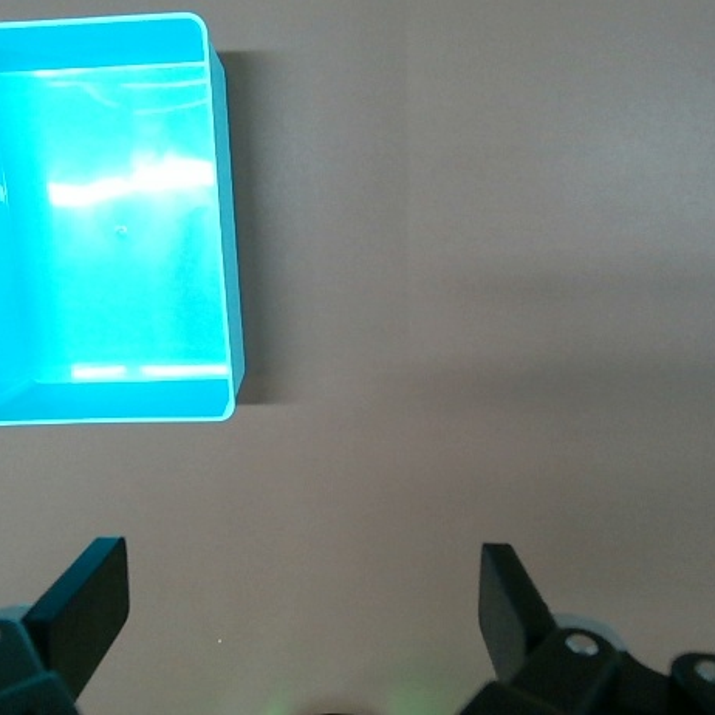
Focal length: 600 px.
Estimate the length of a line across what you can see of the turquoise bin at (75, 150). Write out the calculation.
Real span ~ 32.2 cm
Edge pixels: (58, 21), (85, 421)
Apparent span = sqrt((85 - 58)**2 + (421 - 21)**2) = 401 px
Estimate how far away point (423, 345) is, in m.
0.596
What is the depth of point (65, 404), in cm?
55.2
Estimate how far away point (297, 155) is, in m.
0.560
